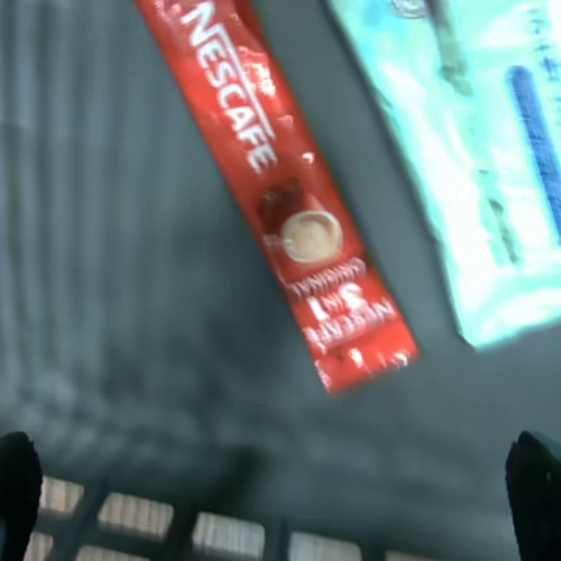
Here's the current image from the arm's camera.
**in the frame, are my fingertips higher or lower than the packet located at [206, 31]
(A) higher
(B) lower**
B

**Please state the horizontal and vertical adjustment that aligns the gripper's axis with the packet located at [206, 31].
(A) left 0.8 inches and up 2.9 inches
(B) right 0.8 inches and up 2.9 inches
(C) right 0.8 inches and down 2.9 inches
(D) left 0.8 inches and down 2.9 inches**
A

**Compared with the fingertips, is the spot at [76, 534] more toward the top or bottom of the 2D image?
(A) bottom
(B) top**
A

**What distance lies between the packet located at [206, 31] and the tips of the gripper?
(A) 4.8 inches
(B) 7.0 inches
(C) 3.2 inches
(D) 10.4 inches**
A

